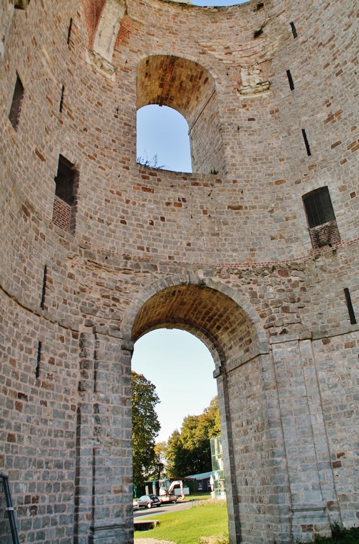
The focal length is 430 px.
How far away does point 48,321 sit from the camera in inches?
307

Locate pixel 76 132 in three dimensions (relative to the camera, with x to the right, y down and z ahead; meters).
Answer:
(-2.45, -3.33, 10.31)

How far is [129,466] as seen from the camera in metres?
8.10

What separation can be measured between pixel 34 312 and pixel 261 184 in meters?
7.19

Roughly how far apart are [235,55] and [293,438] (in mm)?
11860

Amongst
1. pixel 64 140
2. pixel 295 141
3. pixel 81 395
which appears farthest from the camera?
pixel 295 141

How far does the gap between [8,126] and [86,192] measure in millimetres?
2760

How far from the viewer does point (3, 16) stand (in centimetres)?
684

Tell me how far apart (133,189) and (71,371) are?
498cm

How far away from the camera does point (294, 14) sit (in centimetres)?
1358

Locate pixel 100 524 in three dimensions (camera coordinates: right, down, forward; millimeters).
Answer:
(-1334, 4277, 7316)

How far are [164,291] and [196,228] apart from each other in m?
1.96

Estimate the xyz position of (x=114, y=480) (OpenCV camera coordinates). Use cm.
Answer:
(-117, 378, 781)

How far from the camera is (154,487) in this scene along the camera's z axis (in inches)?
1439

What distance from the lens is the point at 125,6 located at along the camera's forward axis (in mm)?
13555

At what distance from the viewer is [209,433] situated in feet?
136

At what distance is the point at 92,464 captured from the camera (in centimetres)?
766

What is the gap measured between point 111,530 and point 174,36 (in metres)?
14.1

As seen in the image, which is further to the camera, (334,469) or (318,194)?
(318,194)

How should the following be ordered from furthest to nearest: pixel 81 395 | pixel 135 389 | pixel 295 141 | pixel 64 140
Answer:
pixel 135 389, pixel 295 141, pixel 64 140, pixel 81 395

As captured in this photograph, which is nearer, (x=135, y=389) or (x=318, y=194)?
(x=318, y=194)

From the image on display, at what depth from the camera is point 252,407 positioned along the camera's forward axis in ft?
32.9

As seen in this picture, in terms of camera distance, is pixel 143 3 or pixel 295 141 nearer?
pixel 295 141
